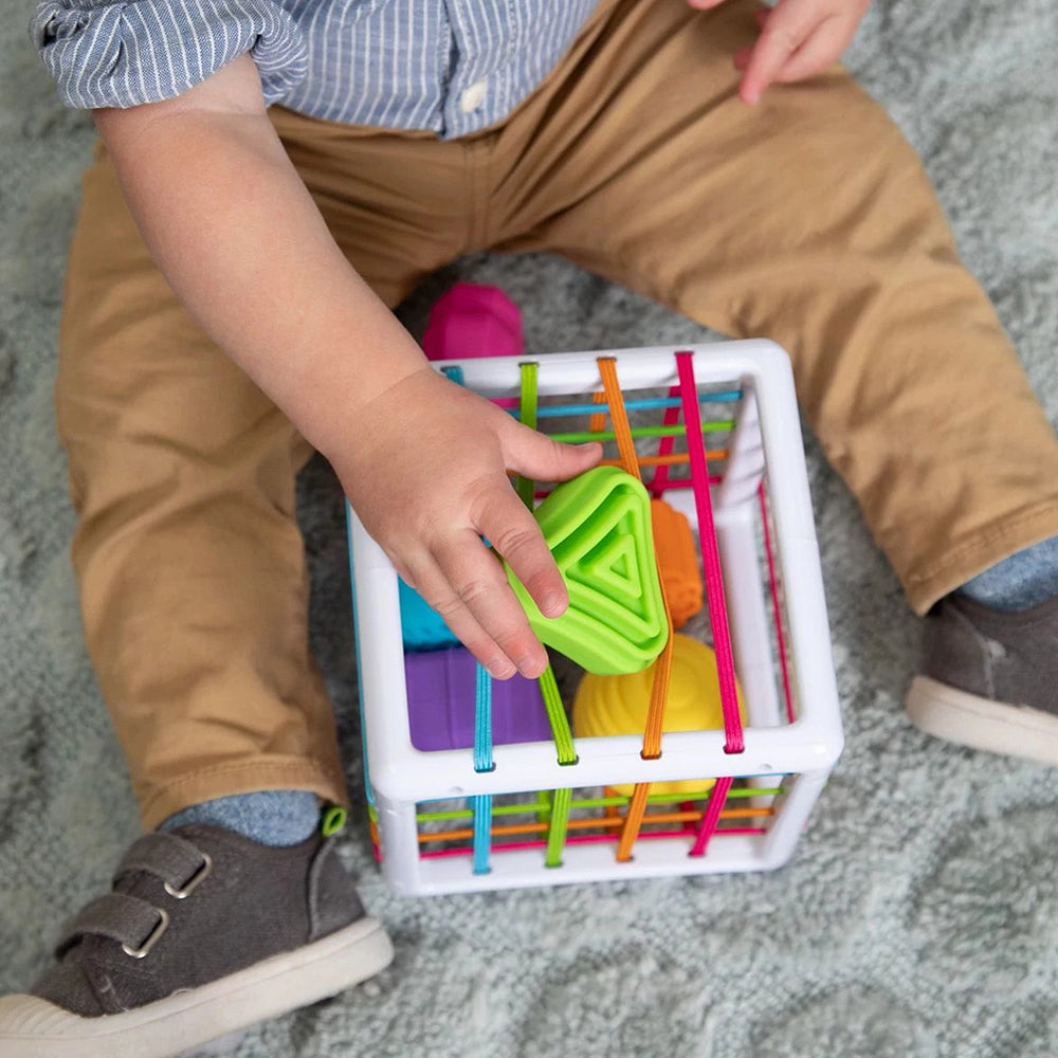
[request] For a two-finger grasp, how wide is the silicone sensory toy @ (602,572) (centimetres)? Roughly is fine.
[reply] 4 centimeters
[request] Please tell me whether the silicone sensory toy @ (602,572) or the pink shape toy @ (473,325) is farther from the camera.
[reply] The pink shape toy
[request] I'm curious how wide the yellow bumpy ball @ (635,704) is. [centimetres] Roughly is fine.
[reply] 6 centimeters
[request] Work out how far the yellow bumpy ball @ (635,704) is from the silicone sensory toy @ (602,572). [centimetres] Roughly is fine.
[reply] 7 centimeters
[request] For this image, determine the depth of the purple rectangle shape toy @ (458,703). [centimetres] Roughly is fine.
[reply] 74 centimeters
